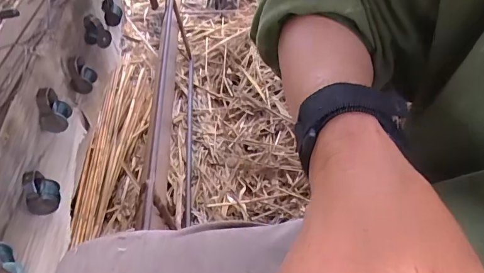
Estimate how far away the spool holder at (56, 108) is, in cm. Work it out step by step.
Edge pixels: (51, 88), (51, 132)
True span ≈ 8.0 cm
Span in pixels = 132 − 88 = 44 px
Focal length ≈ 380 px
Depth = focal length × true span / span in pixels = 380 × 8.0 / 44 = 69.1 cm
